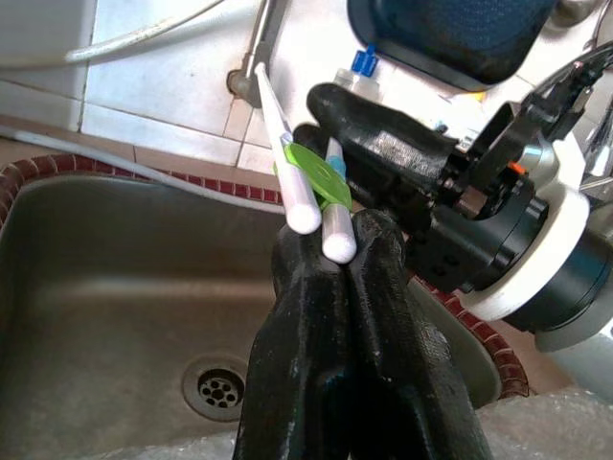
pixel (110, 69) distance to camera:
42 cm
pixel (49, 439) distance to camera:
30 cm
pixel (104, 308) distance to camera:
42 cm
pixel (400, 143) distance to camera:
14 cm
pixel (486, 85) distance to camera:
57 cm
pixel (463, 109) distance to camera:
59 cm
